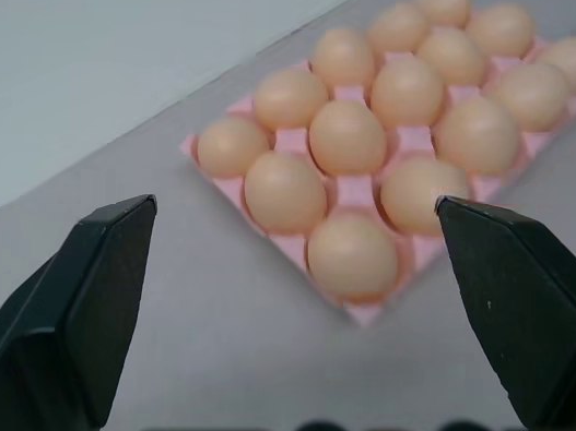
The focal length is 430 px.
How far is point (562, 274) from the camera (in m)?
0.066
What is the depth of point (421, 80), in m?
0.226
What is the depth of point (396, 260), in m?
0.188
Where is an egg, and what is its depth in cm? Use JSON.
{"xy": [283, 187], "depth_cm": 19.6}
